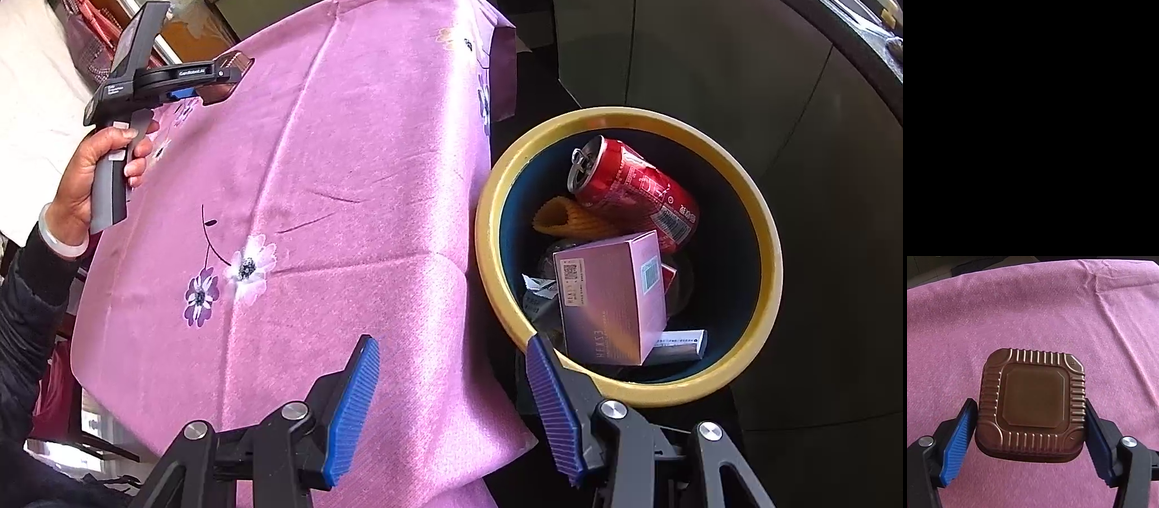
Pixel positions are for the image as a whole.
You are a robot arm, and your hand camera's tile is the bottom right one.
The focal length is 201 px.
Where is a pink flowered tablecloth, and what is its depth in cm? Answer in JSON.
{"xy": [1061, 310], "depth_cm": 22.2}
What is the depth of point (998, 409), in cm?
10.0
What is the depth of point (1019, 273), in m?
0.22
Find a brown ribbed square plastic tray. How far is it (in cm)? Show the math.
Location: (1032, 404)
Opposite edges: (978, 401), (1085, 411)
Apparent size = sqrt((1085 - 978)^2 + (411 - 401)^2) = 107 px
Actual size: about 5.7 cm
Distance from the camera = focal length * actual size / apparent size = 201 * 5.7 / 107 = 10.7 cm
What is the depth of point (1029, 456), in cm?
9.1
